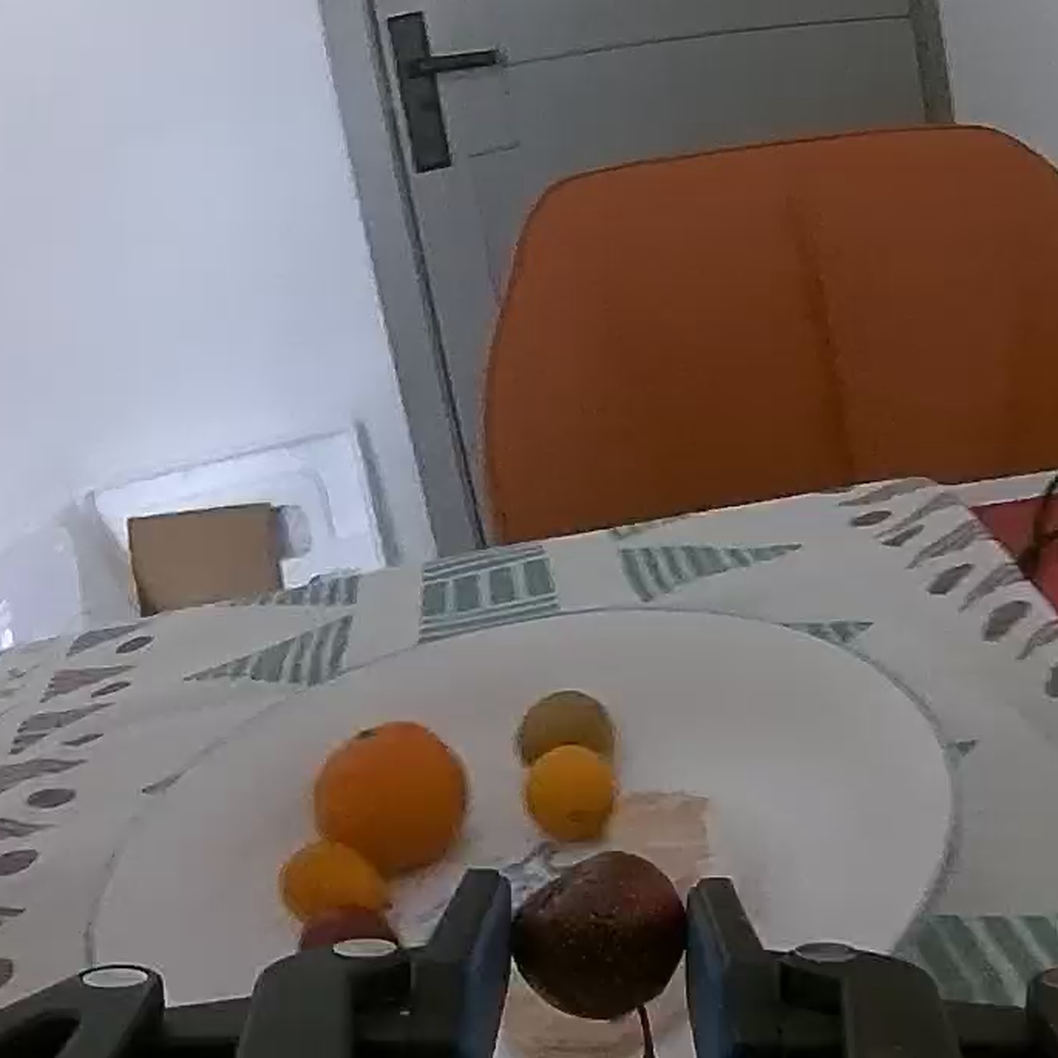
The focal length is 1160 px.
[INFO] width across the small orange fruit at pixel [388, 791] (mm): 39
[INFO] estimated depth of the small orange fruit at pixel [388, 791] (mm): 293
[INFO] Euclidean the white plate at pixel [817, 763]–the small orange fruit at pixel [388, 791] (mm): 109
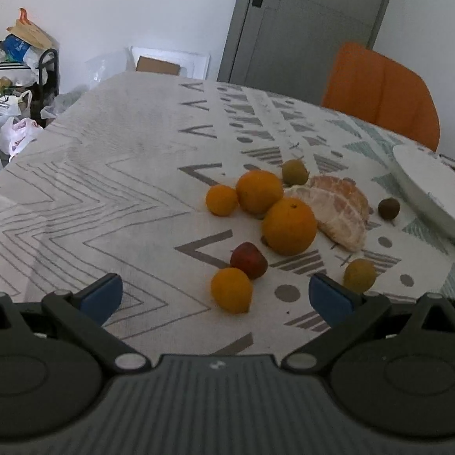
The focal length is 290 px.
[INFO] estimated depth of the white plate at pixel [432, 186] (mm): 368
[INFO] Euclidean the brown fruit at pixel [246, 259]–the small orange fruit at pixel [288, 226] (mm): 41
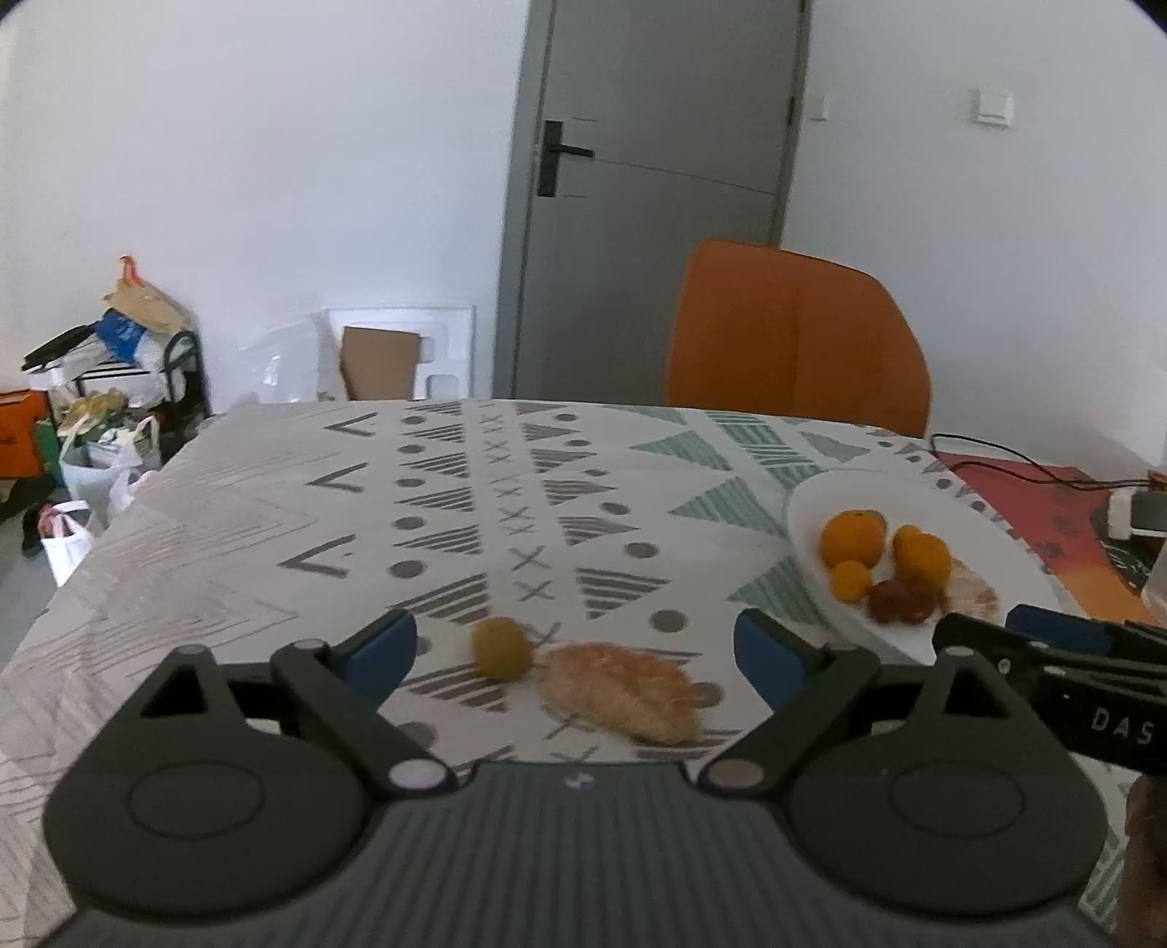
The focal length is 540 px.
[INFO] estimated depth of the small fruit at pixel [500, 646] (mm): 216
[INFO] Euclidean the white plate at pixel [978, 541]–the small fruit at pixel [500, 646] (mm): 329
